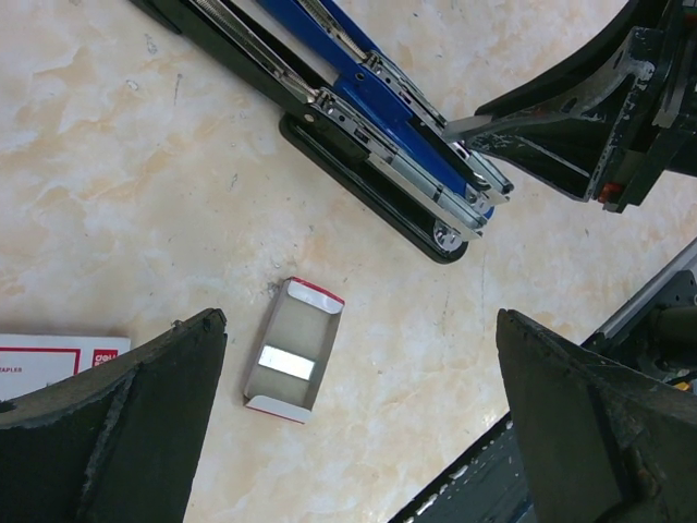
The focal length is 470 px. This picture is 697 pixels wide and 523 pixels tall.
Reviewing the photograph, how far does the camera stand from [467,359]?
1.123 ft

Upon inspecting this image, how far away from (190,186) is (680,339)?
1.471ft

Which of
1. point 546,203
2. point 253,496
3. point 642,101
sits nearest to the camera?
point 642,101

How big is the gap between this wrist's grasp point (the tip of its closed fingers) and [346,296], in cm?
14.5

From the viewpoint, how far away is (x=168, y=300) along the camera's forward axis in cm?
24.0

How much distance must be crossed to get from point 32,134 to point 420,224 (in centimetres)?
22.1

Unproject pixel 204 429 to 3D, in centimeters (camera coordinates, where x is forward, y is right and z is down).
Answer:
(13.0, -4.0, 4.6)

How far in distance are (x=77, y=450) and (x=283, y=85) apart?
224mm

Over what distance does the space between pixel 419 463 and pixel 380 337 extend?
0.294 feet

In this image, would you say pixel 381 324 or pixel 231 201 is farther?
pixel 381 324

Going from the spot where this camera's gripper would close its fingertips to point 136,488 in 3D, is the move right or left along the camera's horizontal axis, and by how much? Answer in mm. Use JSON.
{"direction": "left", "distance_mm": 44}

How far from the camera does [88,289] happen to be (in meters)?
0.222

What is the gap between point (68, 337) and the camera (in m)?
0.207

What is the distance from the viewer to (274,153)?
0.278 meters

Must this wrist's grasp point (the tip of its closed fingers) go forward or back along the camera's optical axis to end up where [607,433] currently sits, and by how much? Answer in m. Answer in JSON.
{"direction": "back", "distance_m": 0.067}

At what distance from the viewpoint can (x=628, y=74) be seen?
0.598 ft

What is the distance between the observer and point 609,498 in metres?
0.082

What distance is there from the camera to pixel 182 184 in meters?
0.249

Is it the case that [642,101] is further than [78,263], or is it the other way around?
[78,263]

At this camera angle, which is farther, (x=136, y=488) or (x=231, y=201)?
(x=231, y=201)

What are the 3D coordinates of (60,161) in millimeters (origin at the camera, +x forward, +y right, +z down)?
(221, -135, -47)

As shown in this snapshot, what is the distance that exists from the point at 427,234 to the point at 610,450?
24.5cm

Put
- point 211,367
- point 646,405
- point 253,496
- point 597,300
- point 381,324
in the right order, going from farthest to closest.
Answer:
1. point 597,300
2. point 381,324
3. point 253,496
4. point 211,367
5. point 646,405

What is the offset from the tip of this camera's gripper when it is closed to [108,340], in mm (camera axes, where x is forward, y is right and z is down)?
(66, -113, 17)

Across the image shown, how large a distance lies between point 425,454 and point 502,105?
22.8 centimetres

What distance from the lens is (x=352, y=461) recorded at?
0.285m

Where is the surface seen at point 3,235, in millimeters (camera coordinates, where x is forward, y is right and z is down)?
(208, -151, -11)
